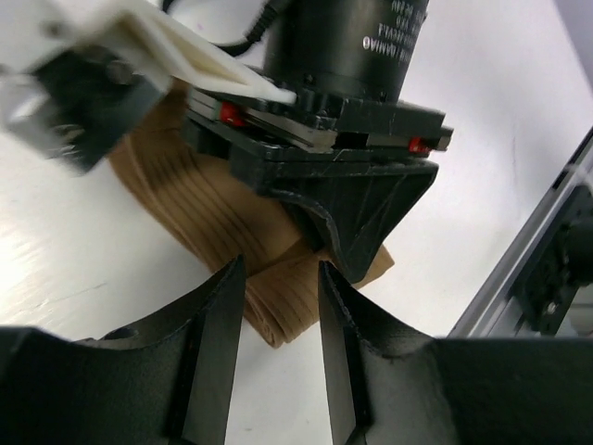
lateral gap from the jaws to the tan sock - Left by 0.053 m.
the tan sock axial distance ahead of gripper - 0.057 m.
